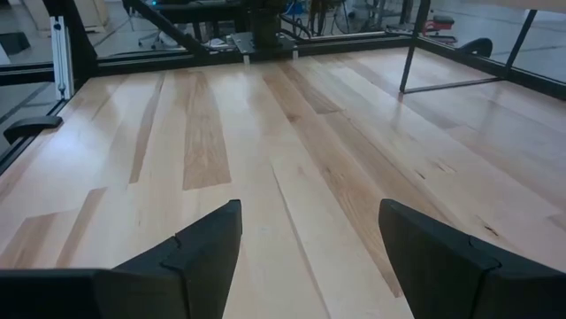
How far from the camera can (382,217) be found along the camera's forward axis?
0.344 ft

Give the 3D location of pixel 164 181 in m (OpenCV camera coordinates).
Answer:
(-0.117, 0.020, 0.282)

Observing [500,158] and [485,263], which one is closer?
[485,263]

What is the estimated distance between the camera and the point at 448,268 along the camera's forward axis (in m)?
0.069

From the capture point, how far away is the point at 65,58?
1.572ft

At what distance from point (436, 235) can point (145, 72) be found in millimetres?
621

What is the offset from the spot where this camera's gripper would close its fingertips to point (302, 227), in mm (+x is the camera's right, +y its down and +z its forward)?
(4, 35, 122)

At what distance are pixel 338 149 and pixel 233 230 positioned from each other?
0.815 feet

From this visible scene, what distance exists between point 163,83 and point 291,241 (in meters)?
0.418

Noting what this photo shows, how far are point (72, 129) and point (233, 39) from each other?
0.416m

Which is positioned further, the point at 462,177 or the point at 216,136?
the point at 216,136

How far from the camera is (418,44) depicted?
67.7 centimetres

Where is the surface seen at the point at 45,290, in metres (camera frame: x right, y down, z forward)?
(-0.030, 0.016, 0.036)

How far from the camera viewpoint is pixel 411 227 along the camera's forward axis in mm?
84

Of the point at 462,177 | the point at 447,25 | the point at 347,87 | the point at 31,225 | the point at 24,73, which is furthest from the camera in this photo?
the point at 447,25

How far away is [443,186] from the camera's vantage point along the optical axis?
269mm

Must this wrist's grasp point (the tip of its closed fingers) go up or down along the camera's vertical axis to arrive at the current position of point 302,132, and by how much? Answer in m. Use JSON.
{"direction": "up", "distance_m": 0.054}

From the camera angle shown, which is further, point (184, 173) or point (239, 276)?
point (184, 173)

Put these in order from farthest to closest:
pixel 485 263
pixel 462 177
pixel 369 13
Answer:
pixel 369 13 → pixel 462 177 → pixel 485 263

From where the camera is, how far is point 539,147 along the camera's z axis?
1.055ft

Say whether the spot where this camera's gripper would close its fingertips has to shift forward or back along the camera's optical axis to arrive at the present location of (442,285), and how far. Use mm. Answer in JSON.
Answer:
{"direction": "back", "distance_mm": 38}

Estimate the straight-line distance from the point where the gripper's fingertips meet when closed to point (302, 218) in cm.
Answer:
13.3

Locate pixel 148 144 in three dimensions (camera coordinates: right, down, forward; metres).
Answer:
(-0.162, -0.019, 0.340)

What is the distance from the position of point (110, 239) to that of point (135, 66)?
44.9 centimetres

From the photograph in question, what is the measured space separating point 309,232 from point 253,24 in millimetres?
505

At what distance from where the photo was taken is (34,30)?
11.612ft

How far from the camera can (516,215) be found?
0.777 feet
